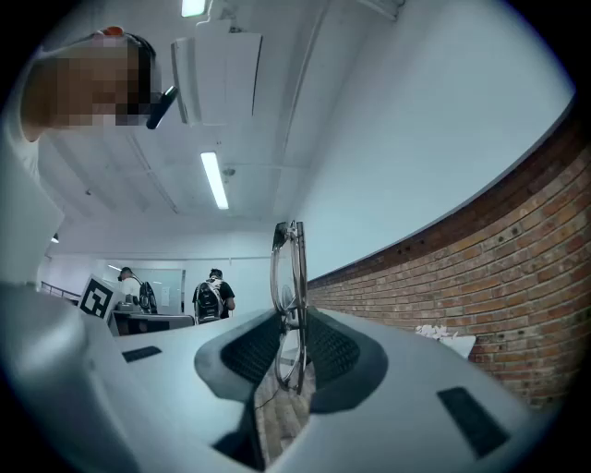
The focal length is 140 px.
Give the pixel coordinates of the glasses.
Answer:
[288, 267]

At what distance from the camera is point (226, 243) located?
2.951 m

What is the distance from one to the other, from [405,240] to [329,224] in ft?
2.951

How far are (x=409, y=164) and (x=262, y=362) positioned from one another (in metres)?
1.047

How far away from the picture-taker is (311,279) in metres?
2.185

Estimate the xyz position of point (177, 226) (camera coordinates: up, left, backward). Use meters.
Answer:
(0.290, 2.845, -2.779)

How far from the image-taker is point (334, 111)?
1272 mm

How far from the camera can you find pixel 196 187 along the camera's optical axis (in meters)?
2.306

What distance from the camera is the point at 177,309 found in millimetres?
2205

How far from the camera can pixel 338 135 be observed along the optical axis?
50.94 inches

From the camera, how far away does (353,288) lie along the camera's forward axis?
140.3 cm

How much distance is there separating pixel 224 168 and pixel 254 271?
2030mm

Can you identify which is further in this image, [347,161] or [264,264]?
[264,264]

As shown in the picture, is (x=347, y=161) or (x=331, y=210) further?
(x=331, y=210)

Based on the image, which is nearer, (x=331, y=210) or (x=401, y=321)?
(x=401, y=321)

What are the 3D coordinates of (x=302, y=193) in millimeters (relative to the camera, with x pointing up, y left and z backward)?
(828, -125, -2479)

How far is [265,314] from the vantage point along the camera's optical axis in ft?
0.310

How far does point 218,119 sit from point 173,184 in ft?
5.426
